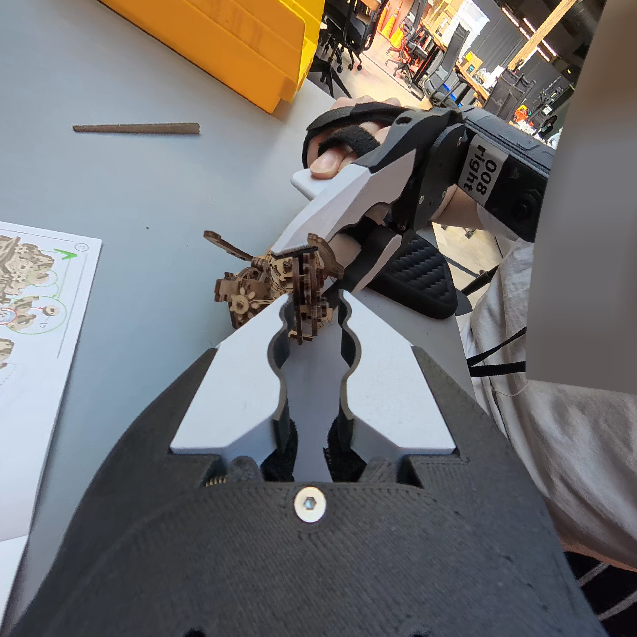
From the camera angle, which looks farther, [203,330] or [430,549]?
[203,330]

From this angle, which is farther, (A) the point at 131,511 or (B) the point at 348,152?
(B) the point at 348,152

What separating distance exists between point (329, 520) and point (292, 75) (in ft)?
1.401

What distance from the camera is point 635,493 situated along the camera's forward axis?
0.718 ft

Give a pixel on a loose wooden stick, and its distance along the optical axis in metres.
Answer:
(136, 128), 0.228 metres

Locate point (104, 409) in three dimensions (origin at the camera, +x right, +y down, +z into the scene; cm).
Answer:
(-10.6, 4.6, 13.3)

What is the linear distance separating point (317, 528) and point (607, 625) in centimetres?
65.4

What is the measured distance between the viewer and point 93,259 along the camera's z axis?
0.538 ft

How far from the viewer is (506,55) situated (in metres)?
4.675

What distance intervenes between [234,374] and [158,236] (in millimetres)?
161

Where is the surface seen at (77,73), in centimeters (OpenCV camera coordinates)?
(-20.8, -21.1, 23.0)

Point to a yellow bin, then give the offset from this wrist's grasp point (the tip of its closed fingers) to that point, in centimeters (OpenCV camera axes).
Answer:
(224, 44), offset (-10.8, -30.0, 15.5)

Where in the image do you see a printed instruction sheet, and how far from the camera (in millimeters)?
[34, 327], 134 millimeters

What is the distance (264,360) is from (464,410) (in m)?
0.061

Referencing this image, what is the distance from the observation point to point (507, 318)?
0.345 metres

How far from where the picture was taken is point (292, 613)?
0.127 feet

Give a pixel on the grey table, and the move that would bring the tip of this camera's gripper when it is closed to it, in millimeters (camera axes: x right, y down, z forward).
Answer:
[120,193], offset (-144, -77, 43)

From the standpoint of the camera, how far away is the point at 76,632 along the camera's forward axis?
0.122ft

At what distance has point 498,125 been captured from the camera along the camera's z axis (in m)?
0.178

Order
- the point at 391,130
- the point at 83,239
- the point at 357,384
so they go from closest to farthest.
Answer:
1. the point at 357,384
2. the point at 391,130
3. the point at 83,239

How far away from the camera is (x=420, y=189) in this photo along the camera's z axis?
0.582ft
